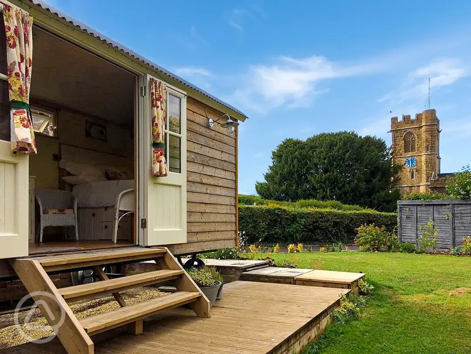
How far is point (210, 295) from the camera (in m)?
3.955
